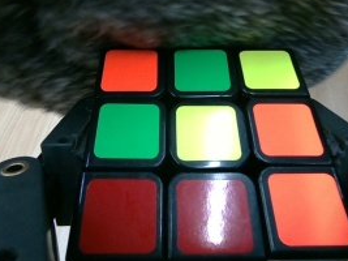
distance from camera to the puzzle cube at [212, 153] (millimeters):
72
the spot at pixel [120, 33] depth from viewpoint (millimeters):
90
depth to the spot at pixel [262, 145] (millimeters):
72
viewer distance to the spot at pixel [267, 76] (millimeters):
83
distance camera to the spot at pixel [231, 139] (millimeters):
74
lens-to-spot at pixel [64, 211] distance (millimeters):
78
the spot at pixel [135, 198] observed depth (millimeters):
65
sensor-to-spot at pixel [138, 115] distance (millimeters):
77
